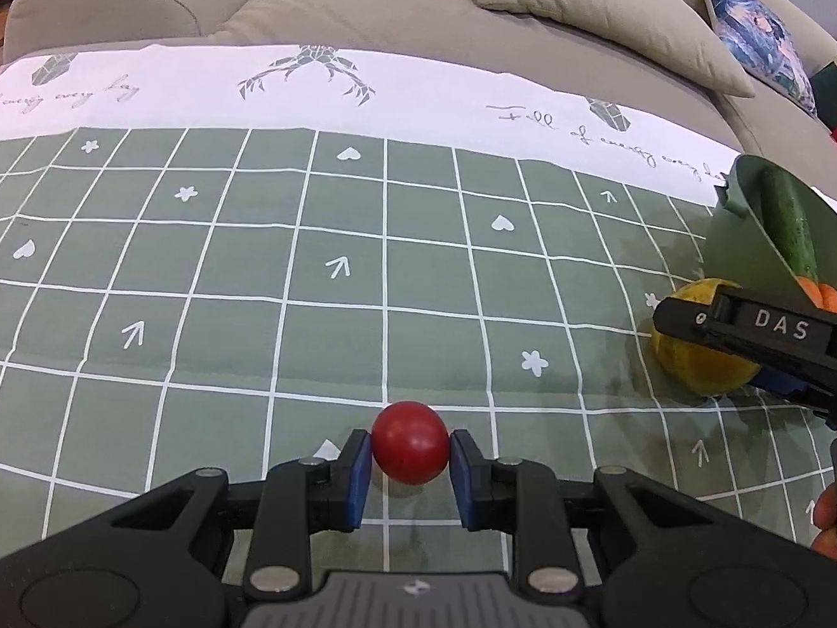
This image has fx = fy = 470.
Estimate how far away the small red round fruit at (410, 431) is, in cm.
15.7
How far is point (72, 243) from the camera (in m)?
0.216
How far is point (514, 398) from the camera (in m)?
0.216
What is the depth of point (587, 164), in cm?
35.1
